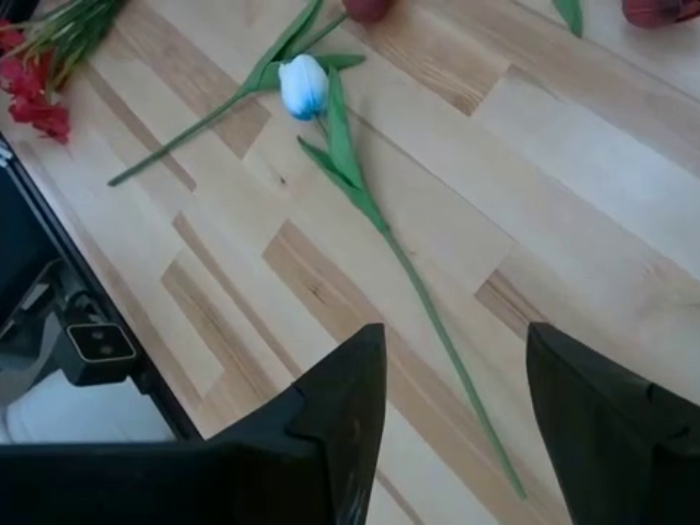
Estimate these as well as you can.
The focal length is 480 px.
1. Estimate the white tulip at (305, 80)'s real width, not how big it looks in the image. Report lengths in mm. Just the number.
35
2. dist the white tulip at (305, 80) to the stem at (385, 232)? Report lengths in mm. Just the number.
125
